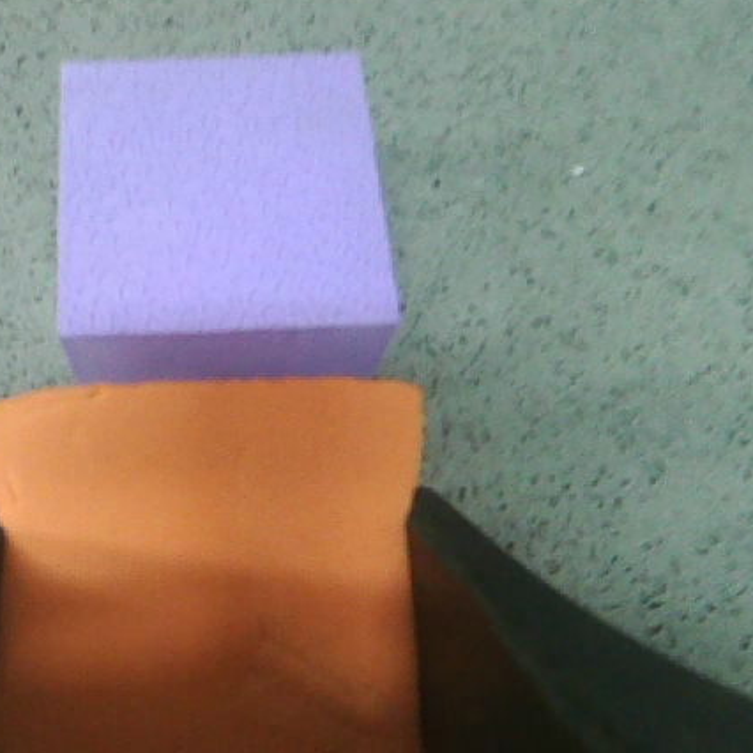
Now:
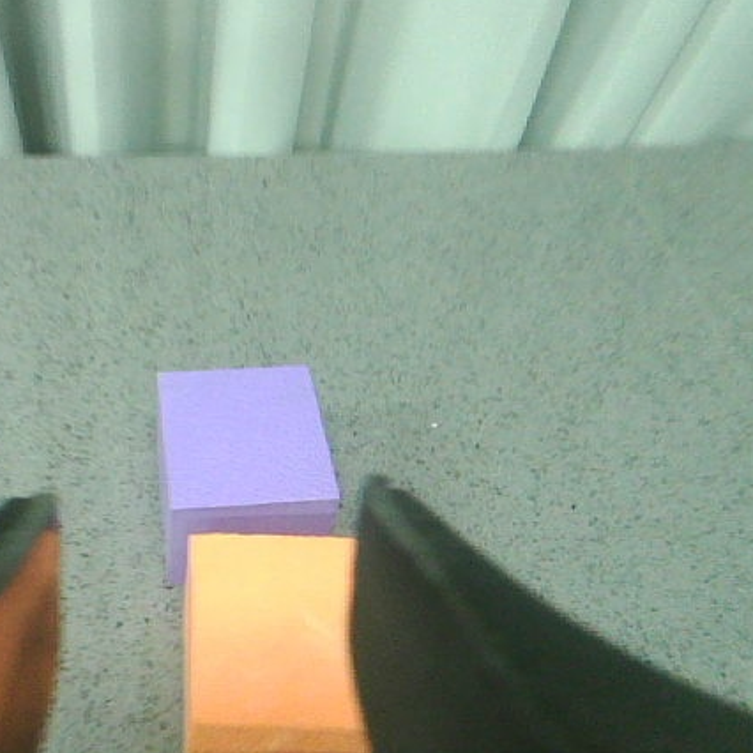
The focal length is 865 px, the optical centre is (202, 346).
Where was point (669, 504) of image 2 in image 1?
out of view
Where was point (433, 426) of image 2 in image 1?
[577, 173]
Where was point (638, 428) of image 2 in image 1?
out of view
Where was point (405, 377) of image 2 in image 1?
[534, 87]
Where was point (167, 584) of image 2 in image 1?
hidden
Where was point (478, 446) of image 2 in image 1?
[653, 208]
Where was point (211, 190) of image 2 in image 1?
out of view
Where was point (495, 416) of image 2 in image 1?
[687, 157]
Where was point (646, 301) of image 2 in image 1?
out of view
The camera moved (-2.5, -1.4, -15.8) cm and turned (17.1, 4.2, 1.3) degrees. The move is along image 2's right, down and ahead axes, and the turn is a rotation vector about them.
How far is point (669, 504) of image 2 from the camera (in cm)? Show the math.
In image 1: out of view, so can't triangulate
Estimated depth ~ 38.1 cm
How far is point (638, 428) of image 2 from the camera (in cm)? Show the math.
In image 1: out of view, so can't triangulate
Estimated depth ~ 40.8 cm
